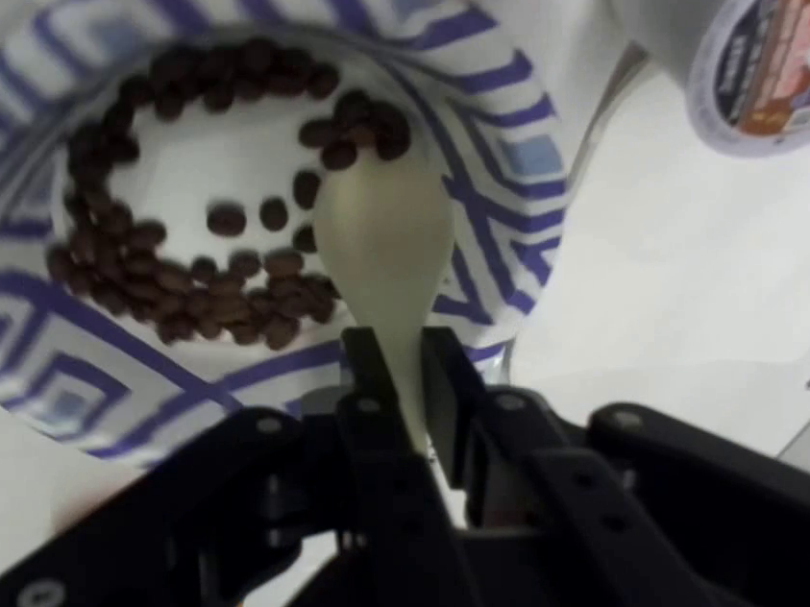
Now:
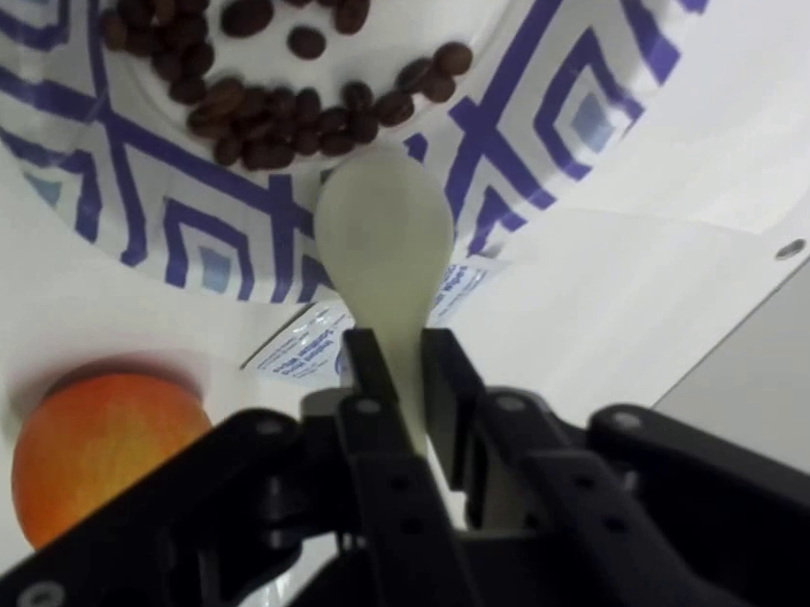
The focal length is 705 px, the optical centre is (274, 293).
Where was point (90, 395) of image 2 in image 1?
hidden
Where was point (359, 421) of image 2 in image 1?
on the gripper
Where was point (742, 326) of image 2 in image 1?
[787, 453]
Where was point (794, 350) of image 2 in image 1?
out of view
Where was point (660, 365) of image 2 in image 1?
hidden
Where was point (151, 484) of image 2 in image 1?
on the gripper
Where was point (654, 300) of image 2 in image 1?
hidden
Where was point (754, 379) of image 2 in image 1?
out of view
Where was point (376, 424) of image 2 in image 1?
on the gripper
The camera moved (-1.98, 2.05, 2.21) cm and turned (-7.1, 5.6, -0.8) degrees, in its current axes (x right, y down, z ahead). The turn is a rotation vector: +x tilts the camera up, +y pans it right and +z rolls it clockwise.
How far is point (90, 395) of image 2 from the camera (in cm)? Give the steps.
Same point in image 1: hidden, so can't triangulate
Estimated depth ≈ 25.6 cm
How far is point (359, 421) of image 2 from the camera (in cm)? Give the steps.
Same point in image 1: it moves with the camera, so can't triangulate
Estimated depth ≈ 12.3 cm
